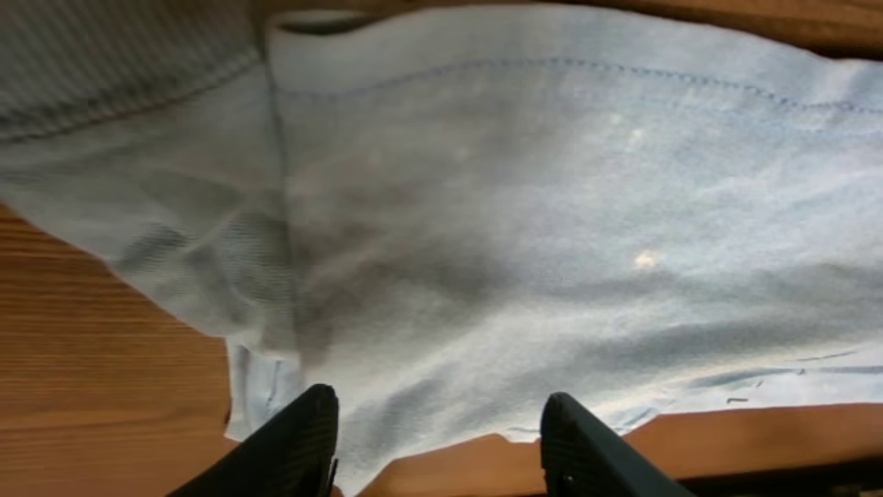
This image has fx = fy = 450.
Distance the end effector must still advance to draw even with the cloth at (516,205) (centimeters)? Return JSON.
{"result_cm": 3.5}
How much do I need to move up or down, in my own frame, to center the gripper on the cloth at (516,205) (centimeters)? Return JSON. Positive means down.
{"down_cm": -3.3}
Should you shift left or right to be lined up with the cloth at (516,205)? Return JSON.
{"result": "right"}
